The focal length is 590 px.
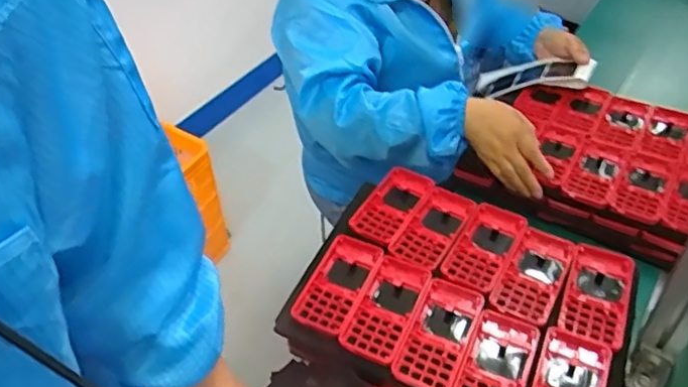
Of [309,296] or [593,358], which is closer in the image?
[593,358]

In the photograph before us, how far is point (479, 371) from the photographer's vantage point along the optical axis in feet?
1.998

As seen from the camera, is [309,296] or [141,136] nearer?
[141,136]

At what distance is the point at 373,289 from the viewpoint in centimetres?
67.7

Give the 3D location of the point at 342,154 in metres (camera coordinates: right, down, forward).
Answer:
(-0.002, -0.062, 0.928)

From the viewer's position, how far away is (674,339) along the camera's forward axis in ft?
2.243

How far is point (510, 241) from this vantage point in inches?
28.39

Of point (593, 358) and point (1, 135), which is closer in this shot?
point (1, 135)

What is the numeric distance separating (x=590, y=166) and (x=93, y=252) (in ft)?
2.349

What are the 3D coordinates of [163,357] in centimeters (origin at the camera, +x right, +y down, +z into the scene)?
(-13.5, 12.3, 44.7)

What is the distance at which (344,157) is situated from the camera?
93.1 cm

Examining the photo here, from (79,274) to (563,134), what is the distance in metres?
0.746

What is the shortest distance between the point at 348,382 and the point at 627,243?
1.471ft

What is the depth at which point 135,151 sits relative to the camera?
14.98 inches

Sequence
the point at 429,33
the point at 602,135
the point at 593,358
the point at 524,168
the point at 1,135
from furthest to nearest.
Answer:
the point at 429,33, the point at 602,135, the point at 524,168, the point at 593,358, the point at 1,135

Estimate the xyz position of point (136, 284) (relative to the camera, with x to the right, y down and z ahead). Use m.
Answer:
(-0.151, 0.066, 0.430)

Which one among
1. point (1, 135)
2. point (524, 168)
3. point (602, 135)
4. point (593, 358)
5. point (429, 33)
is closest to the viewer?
point (1, 135)

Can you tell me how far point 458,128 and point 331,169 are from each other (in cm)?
37.2

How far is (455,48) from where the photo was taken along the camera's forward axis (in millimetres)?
1009

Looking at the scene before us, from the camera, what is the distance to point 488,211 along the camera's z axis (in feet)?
2.450

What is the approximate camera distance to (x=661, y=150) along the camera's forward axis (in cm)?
86.8

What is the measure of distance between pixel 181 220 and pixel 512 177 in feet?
1.725

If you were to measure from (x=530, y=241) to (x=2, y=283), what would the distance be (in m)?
0.582
